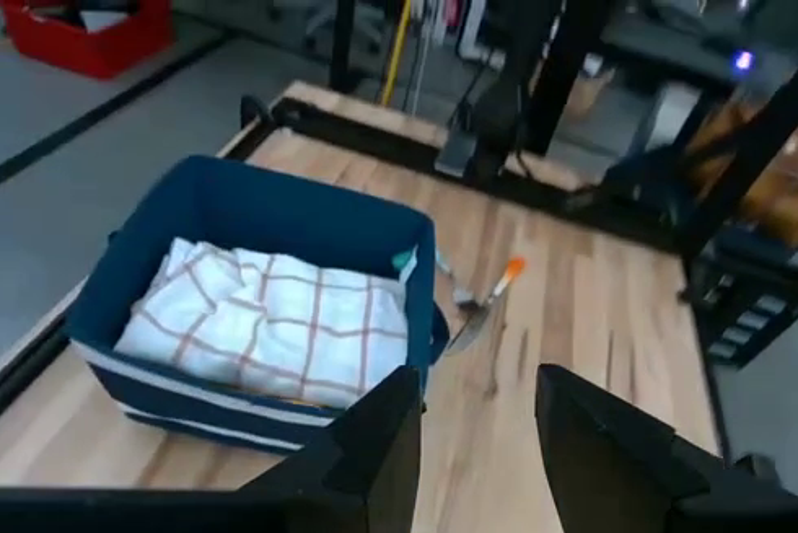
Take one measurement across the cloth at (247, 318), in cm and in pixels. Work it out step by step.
Actual size ≈ 24.6 cm
Edge pixels: (146, 295), (406, 355)
Size in pixels = √((406 - 146)² + (355 - 295)²) = 267 px
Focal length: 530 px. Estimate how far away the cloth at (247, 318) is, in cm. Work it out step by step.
Depth = focal length · actual size / size in pixels = 530 · 24.6 / 267 = 48.8 cm
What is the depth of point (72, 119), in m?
2.250
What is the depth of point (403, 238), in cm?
63.8
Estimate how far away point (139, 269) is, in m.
0.501
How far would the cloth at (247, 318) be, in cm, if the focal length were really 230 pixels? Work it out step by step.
Depth = focal length · actual size / size in pixels = 230 · 24.6 / 267 = 21.2 cm
